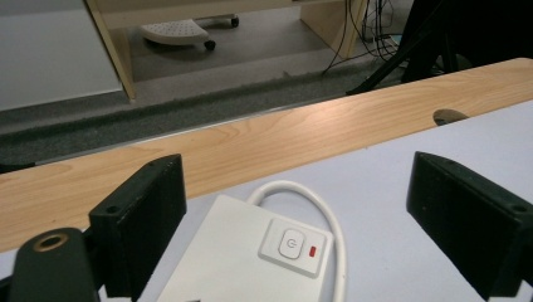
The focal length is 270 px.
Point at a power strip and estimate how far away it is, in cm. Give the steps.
Position in the image: (255, 257)
Opposite edges: (187, 248), (331, 248)
Apparent size = 331 − 187 = 144 px
True size ≈ 9.0 cm
Distance from the camera = focal length × true size ÷ apparent size = 270 × 9.0 ÷ 144 = 16.9 cm
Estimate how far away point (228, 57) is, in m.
1.57
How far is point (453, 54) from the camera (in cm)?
115.4
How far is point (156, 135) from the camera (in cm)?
116.2
